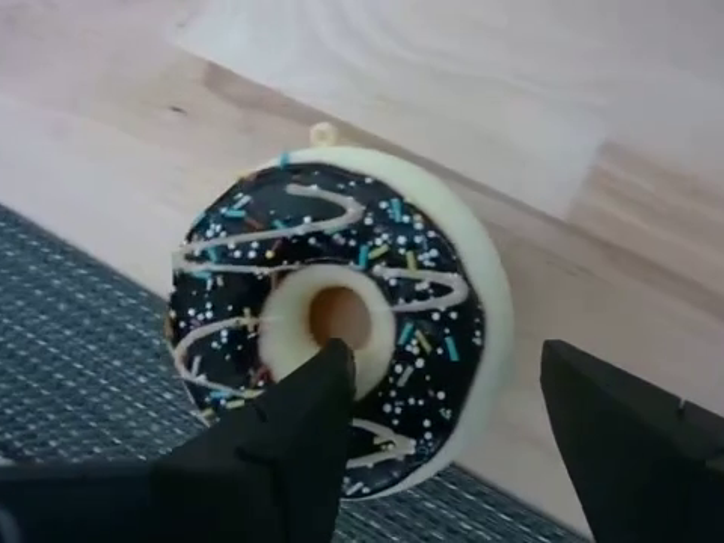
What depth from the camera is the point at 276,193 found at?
4.21 inches

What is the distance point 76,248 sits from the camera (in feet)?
0.552

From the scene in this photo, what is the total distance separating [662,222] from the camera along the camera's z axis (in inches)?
4.44

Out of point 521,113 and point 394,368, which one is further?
point 521,113

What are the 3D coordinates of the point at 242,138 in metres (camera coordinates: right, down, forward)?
(-0.035, -0.039, 0.149)

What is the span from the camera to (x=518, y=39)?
12.3 centimetres

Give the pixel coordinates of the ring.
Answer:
(469, 355)

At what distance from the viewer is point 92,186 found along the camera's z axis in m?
0.166

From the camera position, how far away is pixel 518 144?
12.3 cm

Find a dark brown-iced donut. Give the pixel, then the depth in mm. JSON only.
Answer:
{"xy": [424, 326], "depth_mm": 99}

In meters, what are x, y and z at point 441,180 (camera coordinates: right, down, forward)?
(0.021, -0.024, 0.130)

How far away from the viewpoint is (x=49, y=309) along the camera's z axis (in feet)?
0.564

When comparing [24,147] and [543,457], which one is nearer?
[543,457]

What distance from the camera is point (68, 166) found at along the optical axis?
169 mm

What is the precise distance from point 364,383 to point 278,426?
3.7 cm

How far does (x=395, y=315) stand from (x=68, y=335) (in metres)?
0.125

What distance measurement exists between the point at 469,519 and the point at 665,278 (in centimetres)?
8.1

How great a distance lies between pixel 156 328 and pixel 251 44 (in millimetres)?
91

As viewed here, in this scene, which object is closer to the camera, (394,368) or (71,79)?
(394,368)
